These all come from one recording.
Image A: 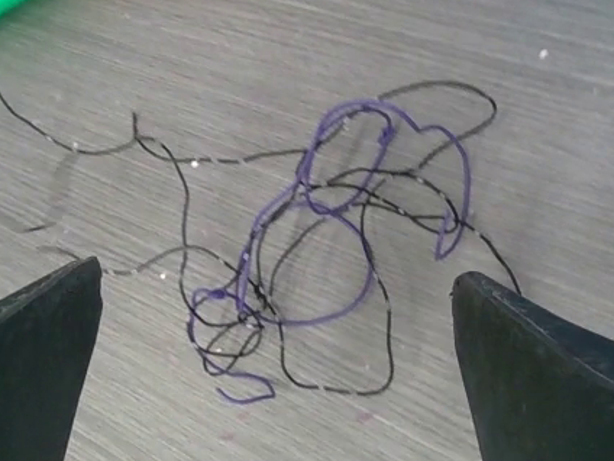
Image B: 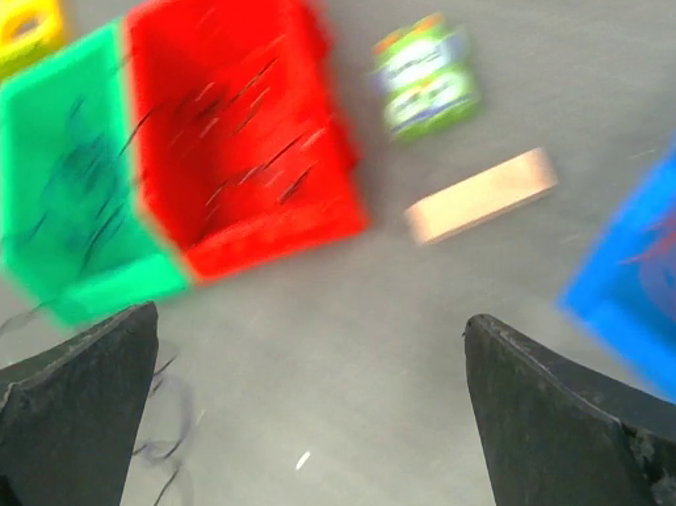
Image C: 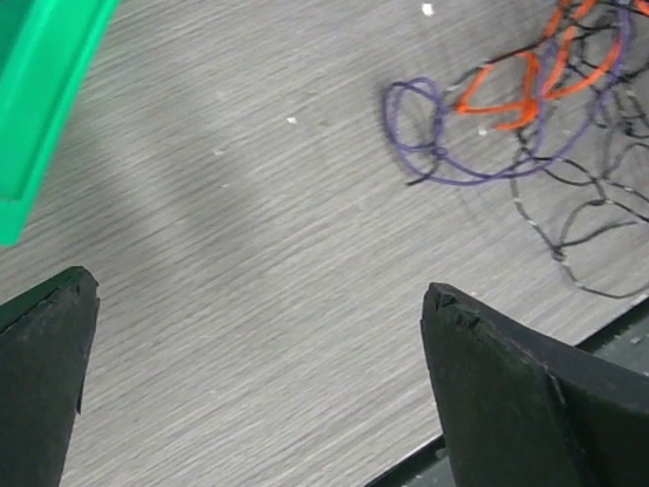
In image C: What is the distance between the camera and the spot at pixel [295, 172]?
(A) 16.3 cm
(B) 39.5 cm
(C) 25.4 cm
(C)

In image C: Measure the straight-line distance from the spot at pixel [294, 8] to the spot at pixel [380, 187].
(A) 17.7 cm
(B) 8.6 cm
(B)

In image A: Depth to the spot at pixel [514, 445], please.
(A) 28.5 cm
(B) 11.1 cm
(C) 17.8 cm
(B)

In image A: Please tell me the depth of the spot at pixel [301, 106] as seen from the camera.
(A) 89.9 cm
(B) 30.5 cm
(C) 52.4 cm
(B)

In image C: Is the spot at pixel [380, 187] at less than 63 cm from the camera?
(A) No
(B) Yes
(B)

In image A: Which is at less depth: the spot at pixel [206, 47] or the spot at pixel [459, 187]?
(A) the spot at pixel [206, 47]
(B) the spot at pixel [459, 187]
(B)

